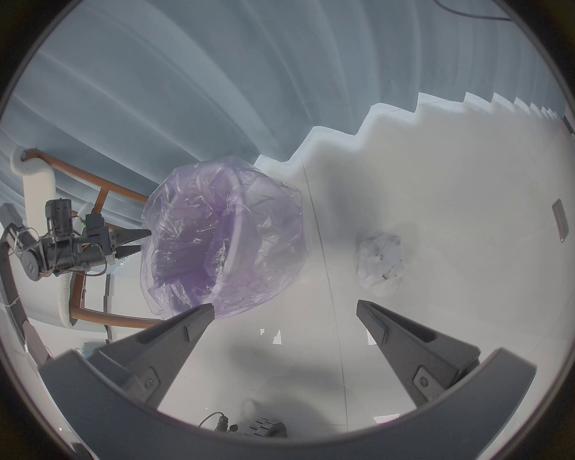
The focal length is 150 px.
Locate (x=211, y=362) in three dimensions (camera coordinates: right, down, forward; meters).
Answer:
(-0.255, 0.448, 0.394)

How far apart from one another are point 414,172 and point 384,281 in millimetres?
254

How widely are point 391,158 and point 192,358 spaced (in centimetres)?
93.2

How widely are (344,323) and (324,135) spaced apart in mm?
498

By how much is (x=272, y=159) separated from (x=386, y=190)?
358 mm

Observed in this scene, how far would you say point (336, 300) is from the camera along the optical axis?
29.0 cm

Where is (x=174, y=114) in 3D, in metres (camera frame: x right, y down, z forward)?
(-0.257, -0.265, 0.252)

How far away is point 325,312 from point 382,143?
0.430 metres

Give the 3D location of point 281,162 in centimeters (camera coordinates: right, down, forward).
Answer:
(-1.7, -21.5, 46.2)

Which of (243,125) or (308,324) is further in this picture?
(243,125)

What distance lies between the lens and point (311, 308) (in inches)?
12.17

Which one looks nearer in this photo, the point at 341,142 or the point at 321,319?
the point at 321,319

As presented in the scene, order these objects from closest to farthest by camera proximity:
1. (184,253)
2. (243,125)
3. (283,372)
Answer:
(184,253) → (283,372) → (243,125)

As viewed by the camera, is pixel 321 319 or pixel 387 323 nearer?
pixel 387 323

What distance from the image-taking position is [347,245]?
31.3 centimetres

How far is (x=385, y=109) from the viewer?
34.1cm

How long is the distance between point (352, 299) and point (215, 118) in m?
0.534

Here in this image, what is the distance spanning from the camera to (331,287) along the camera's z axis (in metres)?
0.303

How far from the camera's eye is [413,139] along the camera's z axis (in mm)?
284

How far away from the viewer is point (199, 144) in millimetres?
334

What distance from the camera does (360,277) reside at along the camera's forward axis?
27.2 centimetres

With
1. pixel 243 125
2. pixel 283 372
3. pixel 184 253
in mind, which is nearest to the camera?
pixel 184 253

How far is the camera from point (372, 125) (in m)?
0.354
